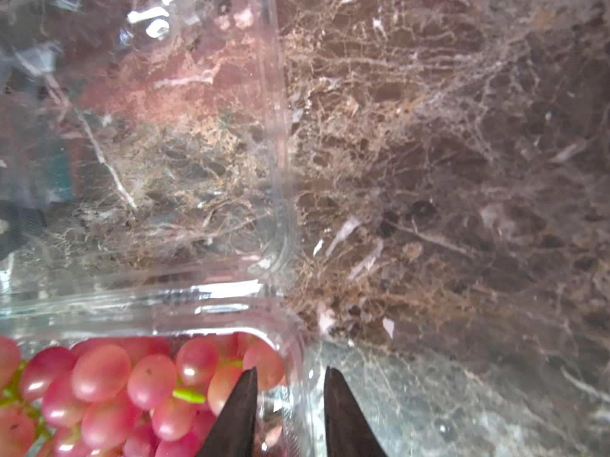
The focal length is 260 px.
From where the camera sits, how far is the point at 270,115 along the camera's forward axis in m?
0.14

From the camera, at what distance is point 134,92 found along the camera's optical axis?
0.531 ft

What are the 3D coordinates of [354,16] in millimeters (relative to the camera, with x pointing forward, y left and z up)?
(139, -26, 104)

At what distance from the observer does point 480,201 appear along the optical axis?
4.89 inches

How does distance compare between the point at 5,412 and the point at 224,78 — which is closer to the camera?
the point at 5,412

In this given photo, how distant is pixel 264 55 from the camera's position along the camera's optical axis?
0.15 metres

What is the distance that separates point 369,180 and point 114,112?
17.0cm

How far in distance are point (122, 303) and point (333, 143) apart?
159mm

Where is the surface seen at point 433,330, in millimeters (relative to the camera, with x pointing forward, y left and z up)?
(125, -60, -45)

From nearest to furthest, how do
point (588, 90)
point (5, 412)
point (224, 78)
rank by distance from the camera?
point (5, 412)
point (588, 90)
point (224, 78)

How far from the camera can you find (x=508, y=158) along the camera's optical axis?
12.3 cm

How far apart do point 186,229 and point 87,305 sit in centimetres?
8.9

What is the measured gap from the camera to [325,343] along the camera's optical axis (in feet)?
0.44

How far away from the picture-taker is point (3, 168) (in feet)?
0.59

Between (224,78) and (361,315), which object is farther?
(224,78)

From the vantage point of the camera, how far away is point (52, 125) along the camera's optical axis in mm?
174

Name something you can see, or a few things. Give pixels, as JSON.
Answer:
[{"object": "clear container", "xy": [203, 300]}]

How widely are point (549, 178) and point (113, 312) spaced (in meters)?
0.24
